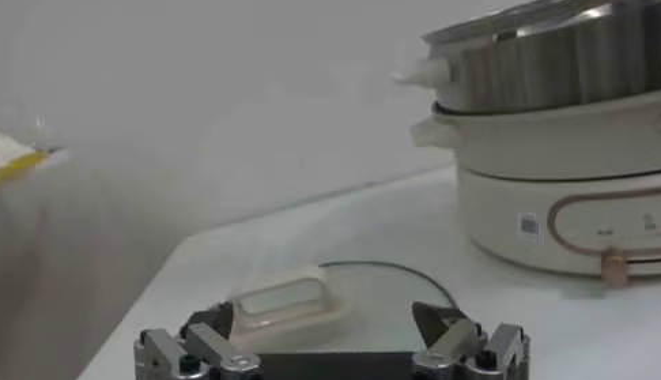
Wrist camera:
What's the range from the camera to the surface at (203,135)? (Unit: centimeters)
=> 75.5
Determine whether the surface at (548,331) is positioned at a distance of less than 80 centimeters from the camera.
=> yes
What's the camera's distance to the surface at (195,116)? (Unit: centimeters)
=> 74.5
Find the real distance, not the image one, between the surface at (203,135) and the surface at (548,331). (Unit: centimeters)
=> 59.8
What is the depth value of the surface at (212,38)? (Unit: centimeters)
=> 71.2
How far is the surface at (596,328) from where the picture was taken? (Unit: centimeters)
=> 32.6
